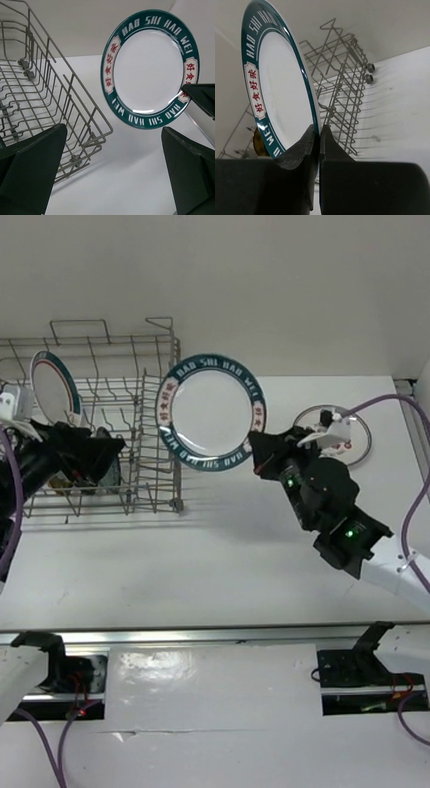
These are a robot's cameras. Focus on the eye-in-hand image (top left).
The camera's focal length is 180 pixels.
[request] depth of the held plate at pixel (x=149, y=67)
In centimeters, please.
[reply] approximately 32.3 cm
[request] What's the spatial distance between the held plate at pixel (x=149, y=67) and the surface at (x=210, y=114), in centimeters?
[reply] approximately 14.3 cm
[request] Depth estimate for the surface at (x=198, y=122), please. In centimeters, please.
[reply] approximately 85.2 cm
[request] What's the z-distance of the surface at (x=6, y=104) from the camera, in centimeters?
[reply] approximately 51.2 cm
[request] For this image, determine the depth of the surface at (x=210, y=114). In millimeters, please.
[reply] approximately 311 mm
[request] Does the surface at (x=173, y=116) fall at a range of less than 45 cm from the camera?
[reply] yep
